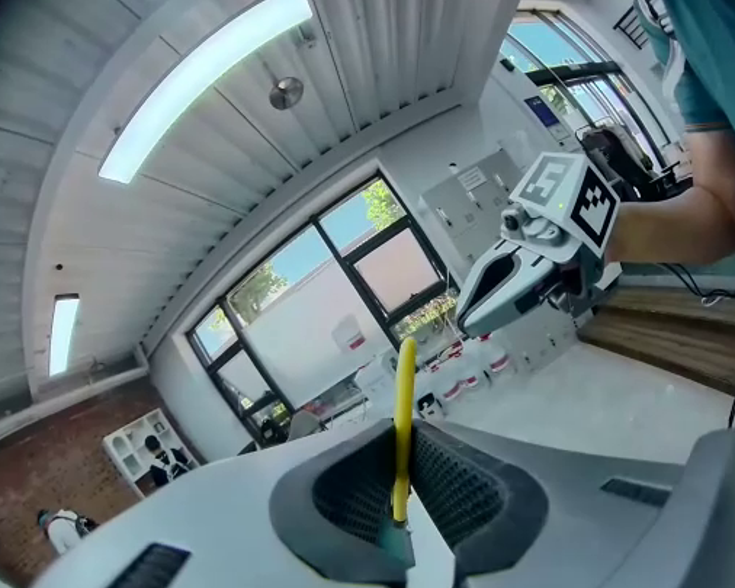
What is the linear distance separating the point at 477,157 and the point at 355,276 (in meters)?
2.297

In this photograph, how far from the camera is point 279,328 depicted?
3324 millimetres

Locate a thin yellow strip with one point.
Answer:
(403, 426)

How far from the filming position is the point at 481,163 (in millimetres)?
1915

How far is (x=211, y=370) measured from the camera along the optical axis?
11.524 ft

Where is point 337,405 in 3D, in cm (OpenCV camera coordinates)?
(-51.0, 176.3, 323.9)

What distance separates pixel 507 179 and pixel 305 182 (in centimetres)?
234.4

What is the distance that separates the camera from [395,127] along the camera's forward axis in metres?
2.491

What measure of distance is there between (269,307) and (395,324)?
6.447 feet

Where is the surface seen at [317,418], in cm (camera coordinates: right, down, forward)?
(-71.7, 166.5, 269.3)

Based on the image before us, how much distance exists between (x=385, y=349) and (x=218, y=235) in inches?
110.74

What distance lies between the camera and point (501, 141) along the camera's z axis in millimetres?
2341

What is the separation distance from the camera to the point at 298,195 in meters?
2.718

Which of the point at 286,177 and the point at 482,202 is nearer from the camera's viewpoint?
the point at 482,202

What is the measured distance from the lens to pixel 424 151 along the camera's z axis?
2548mm

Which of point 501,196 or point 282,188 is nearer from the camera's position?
point 501,196

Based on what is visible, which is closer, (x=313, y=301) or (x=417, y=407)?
(x=417, y=407)

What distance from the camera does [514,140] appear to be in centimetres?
232.1
